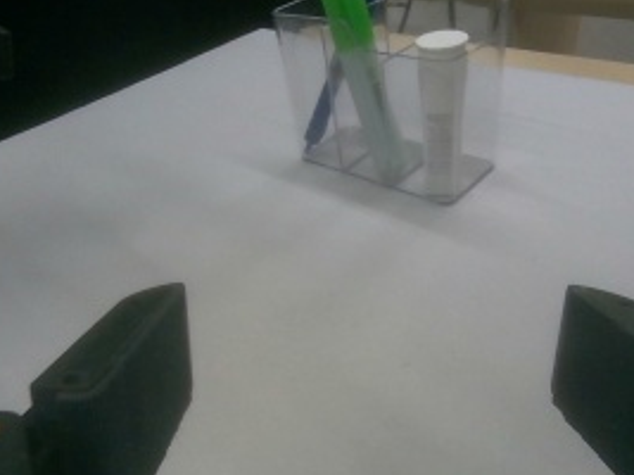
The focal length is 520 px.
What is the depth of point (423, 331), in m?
0.239
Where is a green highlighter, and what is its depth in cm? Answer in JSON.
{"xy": [352, 24], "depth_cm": 28.3}
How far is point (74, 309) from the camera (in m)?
0.286
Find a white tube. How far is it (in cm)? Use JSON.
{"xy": [442, 43], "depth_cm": 25.9}
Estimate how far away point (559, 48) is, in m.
2.009
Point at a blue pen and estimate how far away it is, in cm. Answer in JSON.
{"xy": [324, 105], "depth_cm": 32.8}
